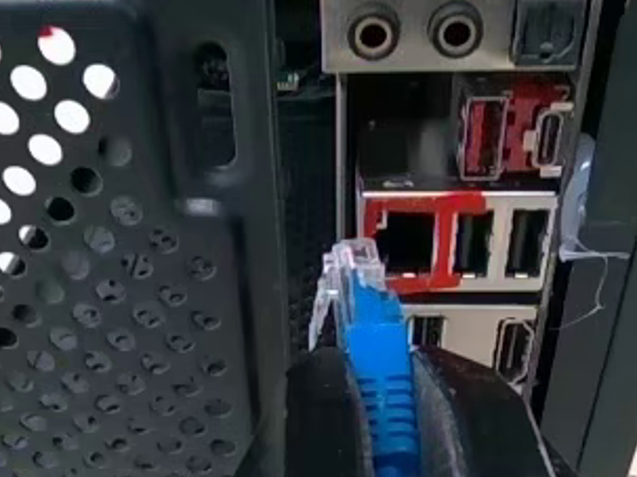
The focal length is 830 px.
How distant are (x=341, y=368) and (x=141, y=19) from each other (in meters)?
0.059

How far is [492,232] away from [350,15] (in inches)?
1.71

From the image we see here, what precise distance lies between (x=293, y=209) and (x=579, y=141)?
45mm

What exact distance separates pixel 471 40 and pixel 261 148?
0.110 ft

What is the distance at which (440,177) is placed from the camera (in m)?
0.134

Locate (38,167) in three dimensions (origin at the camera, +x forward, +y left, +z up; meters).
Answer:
(0.125, 0.042, 0.011)

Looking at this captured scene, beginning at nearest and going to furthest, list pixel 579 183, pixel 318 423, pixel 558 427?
pixel 318 423 → pixel 579 183 → pixel 558 427

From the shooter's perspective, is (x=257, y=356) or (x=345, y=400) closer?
(x=345, y=400)

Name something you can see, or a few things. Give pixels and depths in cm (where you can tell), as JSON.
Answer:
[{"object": "plug", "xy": [352, 282], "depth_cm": 11.0}, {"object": "blue ethernet cable", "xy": [381, 429]}, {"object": "port", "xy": [408, 240], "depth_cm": 14.0}]

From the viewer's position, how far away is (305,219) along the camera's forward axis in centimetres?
13.5

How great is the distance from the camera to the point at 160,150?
12.4 centimetres

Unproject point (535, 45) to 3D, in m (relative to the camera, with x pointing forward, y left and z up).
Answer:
(0.117, -0.030, 0.026)

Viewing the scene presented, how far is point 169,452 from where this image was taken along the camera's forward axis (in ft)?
0.526

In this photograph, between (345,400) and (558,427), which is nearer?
(345,400)

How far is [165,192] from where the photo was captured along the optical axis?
12.8 centimetres

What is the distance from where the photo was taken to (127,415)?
6.07 inches

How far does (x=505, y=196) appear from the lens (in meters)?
0.132

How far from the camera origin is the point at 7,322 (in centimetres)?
14.3
